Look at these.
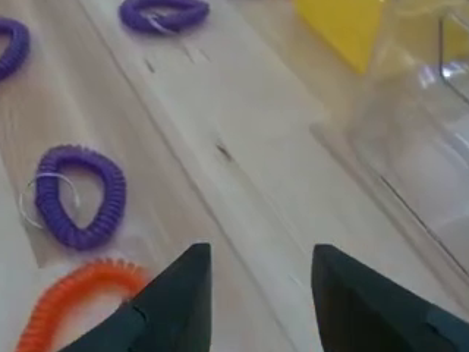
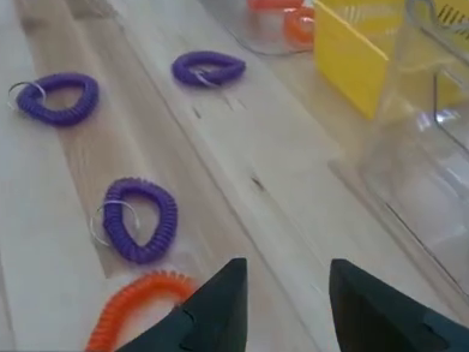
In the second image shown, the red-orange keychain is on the left.
